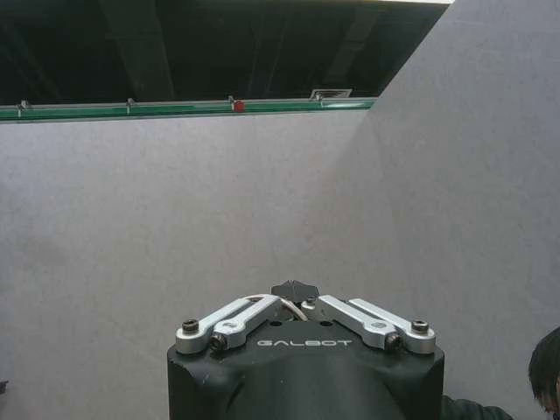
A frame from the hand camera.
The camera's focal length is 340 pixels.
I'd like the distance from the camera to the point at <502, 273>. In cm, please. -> 111.0
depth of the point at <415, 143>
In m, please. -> 1.491
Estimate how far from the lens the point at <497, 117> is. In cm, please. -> 107.7
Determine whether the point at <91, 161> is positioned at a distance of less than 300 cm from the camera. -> Yep
